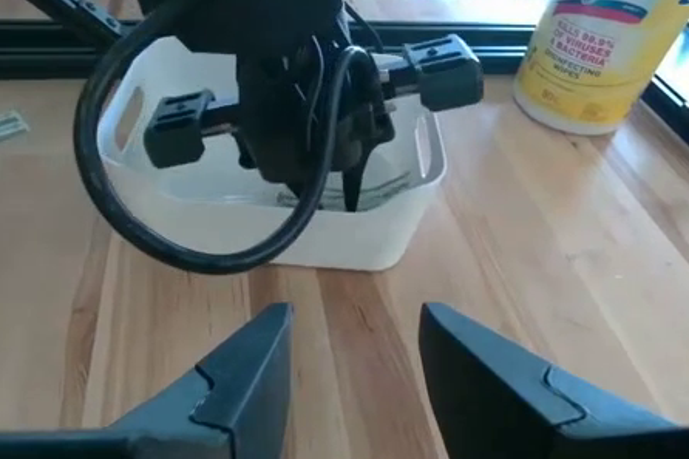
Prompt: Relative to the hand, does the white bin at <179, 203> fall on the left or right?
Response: Left

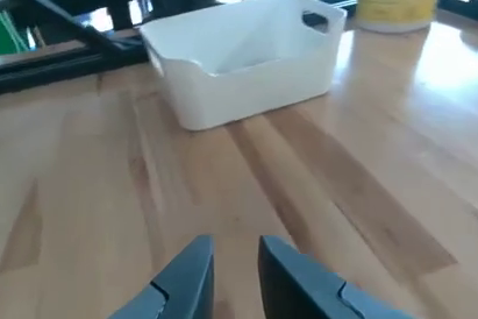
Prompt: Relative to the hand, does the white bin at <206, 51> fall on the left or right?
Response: Left

